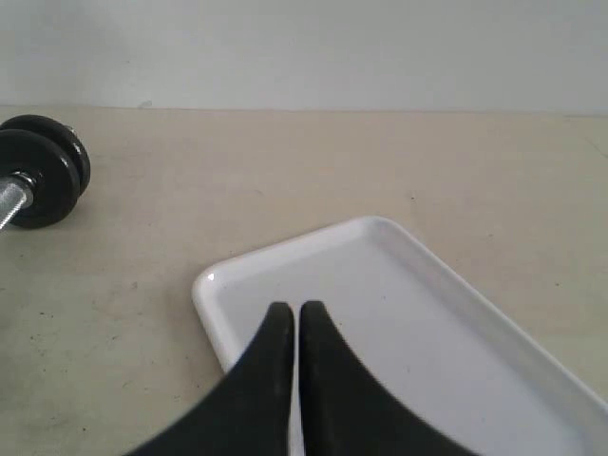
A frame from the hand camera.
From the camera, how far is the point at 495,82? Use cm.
63.5 centimeters
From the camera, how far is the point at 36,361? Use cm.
32.0 centimeters
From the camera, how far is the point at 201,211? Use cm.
46.3 centimeters
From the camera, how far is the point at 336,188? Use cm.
49.9 centimeters
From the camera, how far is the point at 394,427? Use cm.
6.6 centimeters
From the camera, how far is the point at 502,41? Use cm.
60.1 centimeters
